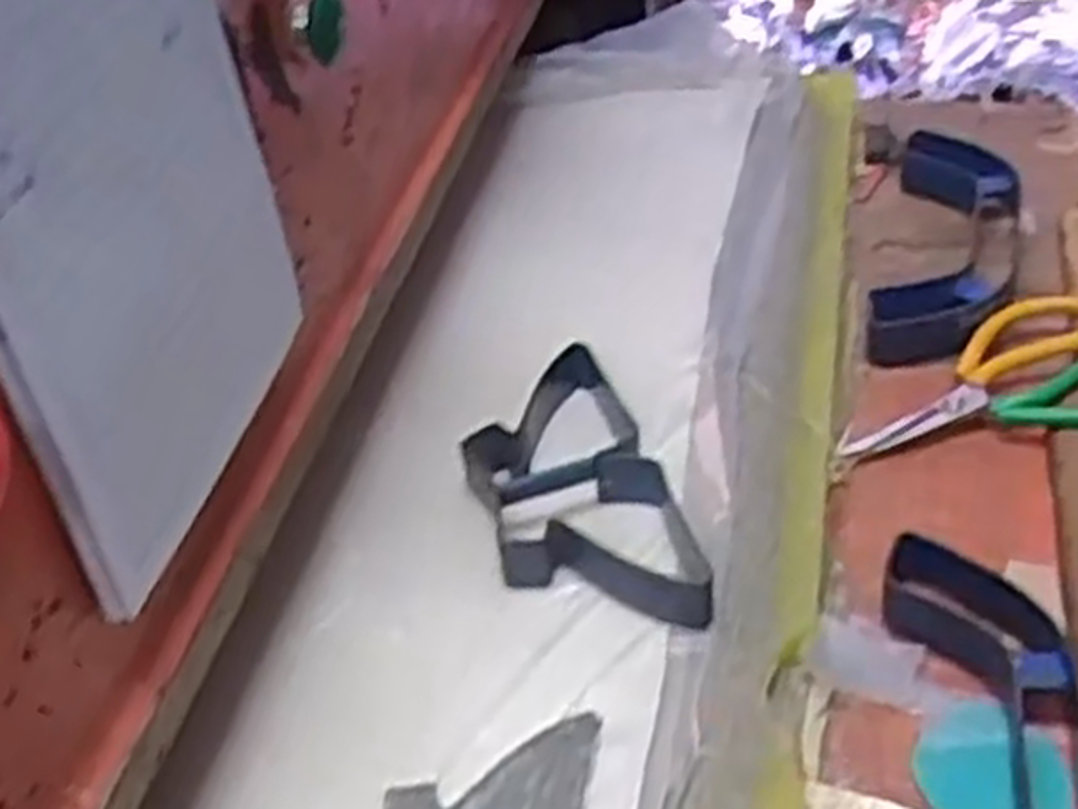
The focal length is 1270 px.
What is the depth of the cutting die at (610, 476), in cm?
68.0
